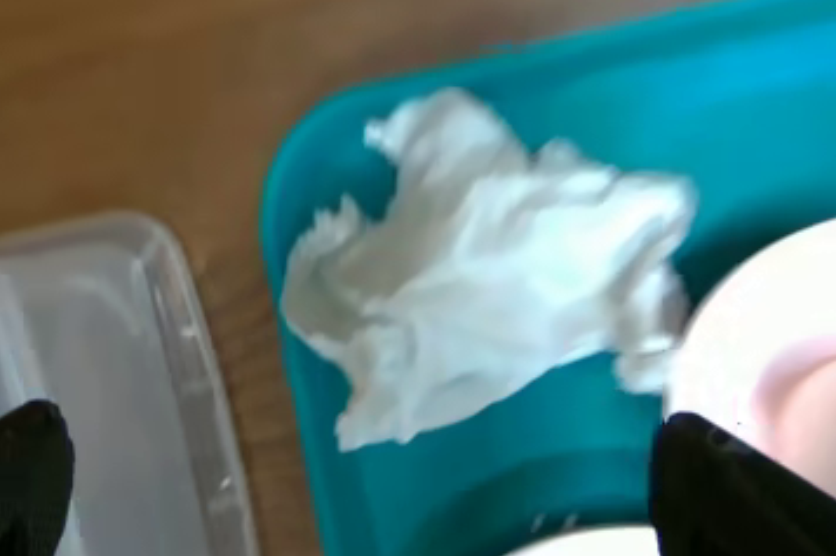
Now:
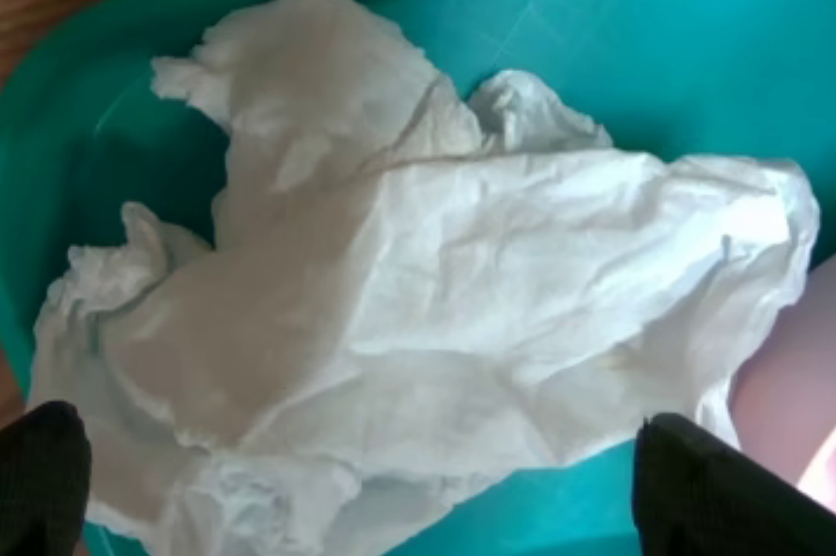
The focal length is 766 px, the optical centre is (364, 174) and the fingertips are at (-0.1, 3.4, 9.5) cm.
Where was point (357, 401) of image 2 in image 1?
[454, 290]
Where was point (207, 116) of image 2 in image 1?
[388, 157]
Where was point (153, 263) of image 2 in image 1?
[353, 228]
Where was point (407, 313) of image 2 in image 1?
[484, 244]
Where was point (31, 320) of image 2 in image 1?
[286, 255]
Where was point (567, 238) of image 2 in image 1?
[567, 209]
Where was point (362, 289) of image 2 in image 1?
[462, 233]
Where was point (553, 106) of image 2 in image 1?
[574, 158]
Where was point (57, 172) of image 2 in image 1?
[309, 179]
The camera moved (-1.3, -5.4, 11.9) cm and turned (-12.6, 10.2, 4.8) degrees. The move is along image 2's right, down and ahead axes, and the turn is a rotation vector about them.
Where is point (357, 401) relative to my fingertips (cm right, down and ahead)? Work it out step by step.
In image 1: (454, 290)
Lens distortion: small
Without the rotation = (454, 290) rotated by (12.6, -10.2, -4.8) degrees = (319, 118)
Shift in y = 118 − 401 = -283 px
Pixels from centre = 118 − 174 = -56 px
Depth = (focal length × move down − pixels from centre × move ahead) ÷ shift = (766 × (-5.4) − (-56) × 11.9) ÷ (-283) = (-4136.4 − (-666.4)) ÷ (-283) = -3470 ÷ (-283) = 12.3 cm
Right of the camera = (x − centre x) × depth ÷ focal length = (357 − 364) × 12.3 ÷ 766 = -0.1 cm
Down from the camera = (y − centre y) × depth ÷ focal length = (401 − 174) × 12.3 ÷ 766 = 3.6 cm
Offset = (right, down, depth) − fingertips = (-0.1, 3.6, 12.3) − (-0.1, 3.4, 9.5) = (0.0, 0.2, 2.8) cm
Would the fingertips close on that exact spot? no
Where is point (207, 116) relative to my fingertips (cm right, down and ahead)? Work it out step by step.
In image 1: (388, 157)
Lens distortion: small
Without the rotation = (388, 157) rotated by (12.6, -10.2, -4.8) degrees = (240, -13)
Shift in y = -13 − 116 = -129 px
Pixels from centre = -13 − 174 = -187 px
Depth = (focal length × move down − pixels from centre × move ahead) ÷ shift = (766 × (-5.4) − (-187) × 11.9) ÷ (-129) = (-4136.4 − (-2225.3)) ÷ (-129) = -1911.1 ÷ (-129) = 14.8 cm
Right of the camera = (x − centre x) × depth ÷ focal length = (207 − 364) × 14.8 ÷ 766 = -3.0 cm
Down from the camera = (y − centre y) × depth ÷ focal length = (116 − 174) × 14.8 ÷ 766 = -1.1 cm
Offset = (right, down, depth) − fingertips = (-3.0, -1.1, 14.8) − (-0.1, 3.4, 9.5) = (-2.9, -4.5, 5.3) cm
Would the fingertips close on that exact spot? no
